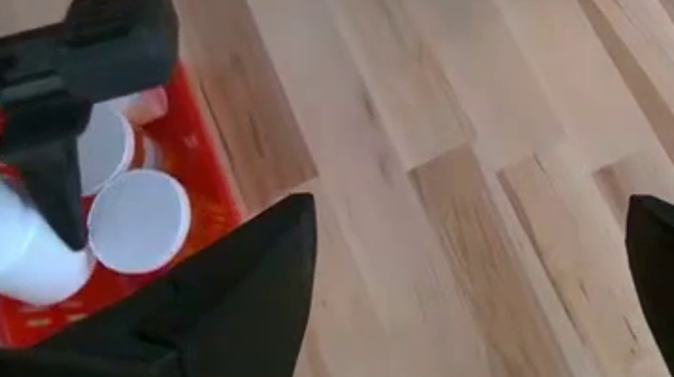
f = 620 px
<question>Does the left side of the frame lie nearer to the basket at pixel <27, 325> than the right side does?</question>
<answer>yes</answer>
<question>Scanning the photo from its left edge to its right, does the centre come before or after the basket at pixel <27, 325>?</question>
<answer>after</answer>
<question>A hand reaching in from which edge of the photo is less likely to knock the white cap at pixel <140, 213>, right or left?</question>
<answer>right</answer>
